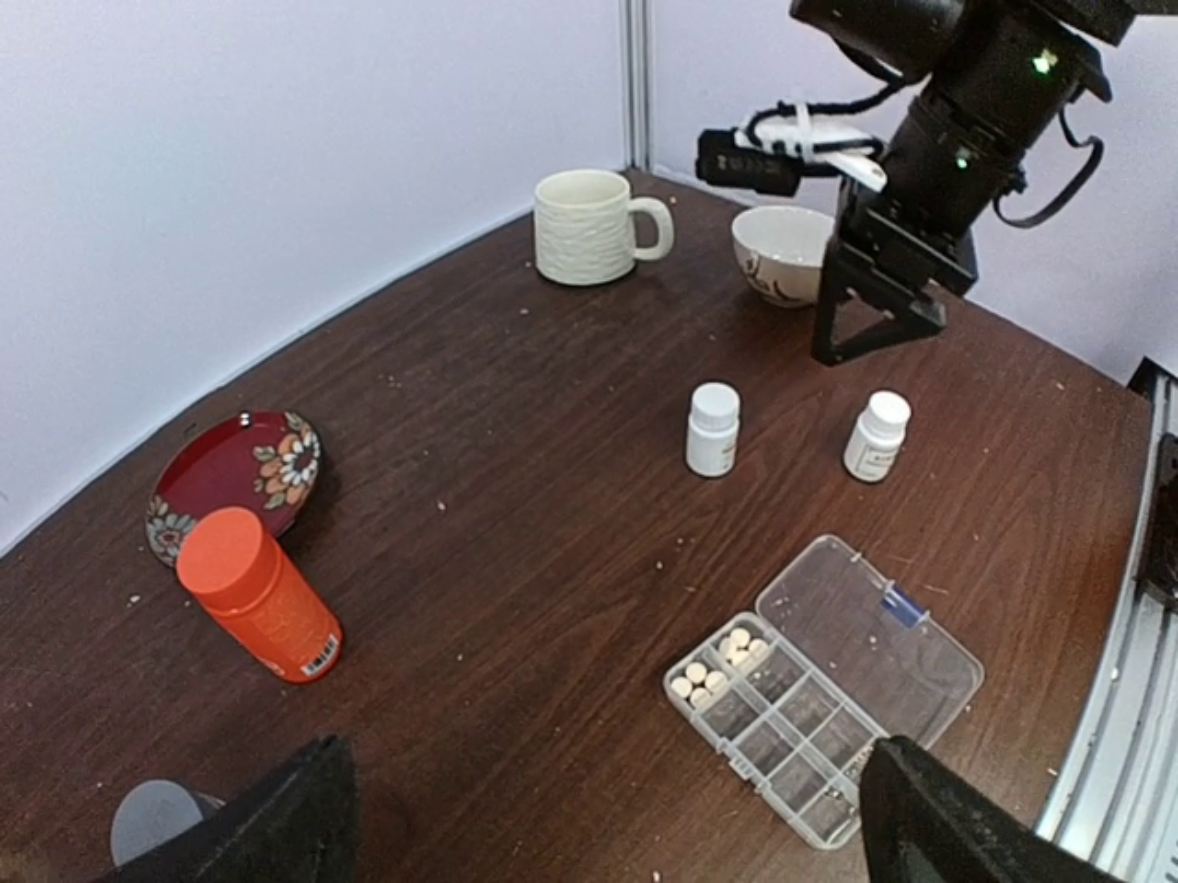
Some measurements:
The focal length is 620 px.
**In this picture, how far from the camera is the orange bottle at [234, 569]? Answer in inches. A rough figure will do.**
It's 10 in away.

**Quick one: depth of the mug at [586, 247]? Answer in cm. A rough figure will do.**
Looks like 55 cm.

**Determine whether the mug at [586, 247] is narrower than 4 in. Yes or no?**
no

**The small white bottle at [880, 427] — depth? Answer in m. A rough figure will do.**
It's 0.37 m away.

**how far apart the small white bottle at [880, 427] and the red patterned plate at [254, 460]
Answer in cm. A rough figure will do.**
About 46 cm, straight-line.

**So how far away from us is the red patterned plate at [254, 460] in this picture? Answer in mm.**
435 mm or so.

